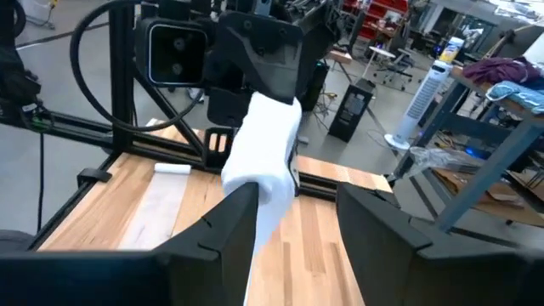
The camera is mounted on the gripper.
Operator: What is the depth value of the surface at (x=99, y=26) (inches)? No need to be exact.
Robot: 131
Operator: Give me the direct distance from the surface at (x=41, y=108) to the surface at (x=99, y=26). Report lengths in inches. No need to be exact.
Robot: 134
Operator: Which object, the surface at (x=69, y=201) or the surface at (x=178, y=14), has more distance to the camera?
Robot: surface at (x=69, y=201)
